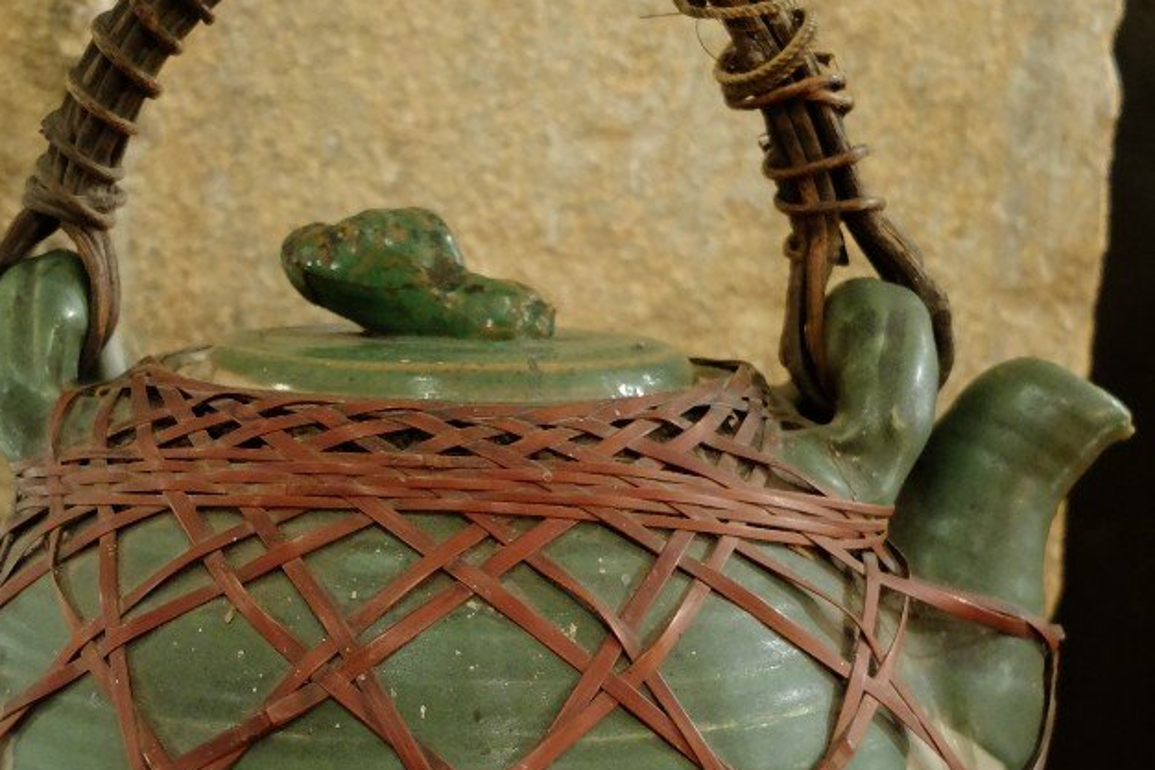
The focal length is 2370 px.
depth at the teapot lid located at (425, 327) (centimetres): 50.8
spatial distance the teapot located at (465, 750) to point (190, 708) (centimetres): 5.3
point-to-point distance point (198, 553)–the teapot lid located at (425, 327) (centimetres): 8.3
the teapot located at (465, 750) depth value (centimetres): 43.6
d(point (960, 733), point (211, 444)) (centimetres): 16.9
